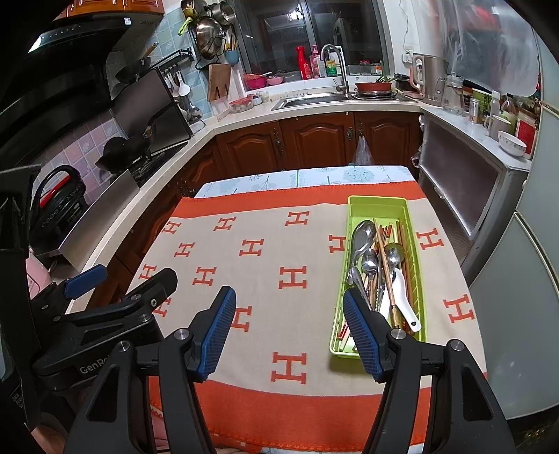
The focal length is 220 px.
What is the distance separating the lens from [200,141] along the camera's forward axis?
0.858m

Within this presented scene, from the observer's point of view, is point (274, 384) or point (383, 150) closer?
point (274, 384)

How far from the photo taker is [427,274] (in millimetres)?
302

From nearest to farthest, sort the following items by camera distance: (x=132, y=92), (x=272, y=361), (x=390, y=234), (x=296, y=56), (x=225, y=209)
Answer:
1. (x=272, y=361)
2. (x=390, y=234)
3. (x=225, y=209)
4. (x=132, y=92)
5. (x=296, y=56)

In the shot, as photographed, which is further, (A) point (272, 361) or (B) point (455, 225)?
(B) point (455, 225)

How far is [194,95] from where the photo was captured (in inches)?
38.58

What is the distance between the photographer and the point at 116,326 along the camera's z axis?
7.9 centimetres

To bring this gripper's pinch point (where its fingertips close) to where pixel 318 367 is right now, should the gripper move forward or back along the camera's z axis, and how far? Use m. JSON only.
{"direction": "forward", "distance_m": 0.114}

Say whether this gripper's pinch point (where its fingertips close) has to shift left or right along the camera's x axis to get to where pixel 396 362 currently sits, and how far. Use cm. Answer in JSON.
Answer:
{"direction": "right", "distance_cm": 3.9}

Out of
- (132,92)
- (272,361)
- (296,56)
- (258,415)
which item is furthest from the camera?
(296,56)

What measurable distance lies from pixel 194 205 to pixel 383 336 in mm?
621

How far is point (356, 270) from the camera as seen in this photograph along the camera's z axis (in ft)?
1.067

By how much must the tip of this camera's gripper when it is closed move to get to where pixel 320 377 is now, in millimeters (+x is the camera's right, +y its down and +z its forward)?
(39, 141, 104)

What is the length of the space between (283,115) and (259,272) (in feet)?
2.825

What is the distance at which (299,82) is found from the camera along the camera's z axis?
48.46 inches

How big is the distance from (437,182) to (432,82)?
558mm

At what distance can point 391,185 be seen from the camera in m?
0.485

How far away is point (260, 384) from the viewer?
0.780 ft

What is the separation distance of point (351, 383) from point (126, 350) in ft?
0.836

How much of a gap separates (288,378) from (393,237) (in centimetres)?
30.0

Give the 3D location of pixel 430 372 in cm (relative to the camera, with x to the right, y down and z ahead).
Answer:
(6.0, 5.6, 6.2)

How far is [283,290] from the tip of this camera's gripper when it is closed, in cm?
21.8

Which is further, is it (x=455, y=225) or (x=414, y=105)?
(x=414, y=105)

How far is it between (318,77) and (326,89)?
0.393 ft

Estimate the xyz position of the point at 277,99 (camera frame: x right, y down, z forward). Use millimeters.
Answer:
(-88, -1024, 1316)

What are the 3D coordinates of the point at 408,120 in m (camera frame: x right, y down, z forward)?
(0.610, -0.609, 0.847)

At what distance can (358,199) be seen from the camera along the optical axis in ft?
1.338
